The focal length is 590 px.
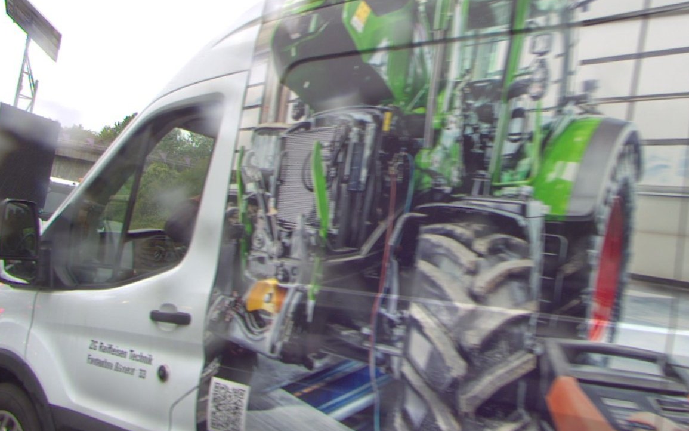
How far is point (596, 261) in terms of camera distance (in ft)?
3.96

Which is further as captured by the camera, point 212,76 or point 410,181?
point 212,76

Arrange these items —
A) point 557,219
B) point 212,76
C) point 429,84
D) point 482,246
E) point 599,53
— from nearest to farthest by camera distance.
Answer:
point 557,219 < point 482,246 < point 599,53 < point 429,84 < point 212,76

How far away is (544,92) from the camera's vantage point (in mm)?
1552

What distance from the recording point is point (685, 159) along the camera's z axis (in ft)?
4.34

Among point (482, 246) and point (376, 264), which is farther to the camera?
point (376, 264)

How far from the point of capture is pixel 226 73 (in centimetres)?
233

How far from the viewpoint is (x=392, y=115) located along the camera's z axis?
169cm

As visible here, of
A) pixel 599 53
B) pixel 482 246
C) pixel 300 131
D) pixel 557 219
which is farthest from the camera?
pixel 300 131

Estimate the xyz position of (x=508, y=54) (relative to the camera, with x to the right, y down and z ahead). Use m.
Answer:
(0.41, -0.39, 1.47)

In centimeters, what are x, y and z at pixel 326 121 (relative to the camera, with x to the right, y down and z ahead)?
(-6, -29, 194)

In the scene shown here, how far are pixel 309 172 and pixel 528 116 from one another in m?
0.79

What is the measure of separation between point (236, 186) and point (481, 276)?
101 centimetres

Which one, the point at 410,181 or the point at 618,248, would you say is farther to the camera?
the point at 410,181

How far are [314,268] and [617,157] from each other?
893 millimetres

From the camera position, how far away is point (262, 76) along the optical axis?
2.22 metres

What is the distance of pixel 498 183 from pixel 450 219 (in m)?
0.28

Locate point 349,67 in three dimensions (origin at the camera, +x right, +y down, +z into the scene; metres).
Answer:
(0.02, -0.45, 1.92)

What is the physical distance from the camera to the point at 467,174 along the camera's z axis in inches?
56.9

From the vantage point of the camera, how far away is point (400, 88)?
1765 mm

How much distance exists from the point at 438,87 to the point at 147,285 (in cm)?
172

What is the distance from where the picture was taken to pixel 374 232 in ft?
5.67

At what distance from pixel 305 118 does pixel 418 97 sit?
1.70 feet
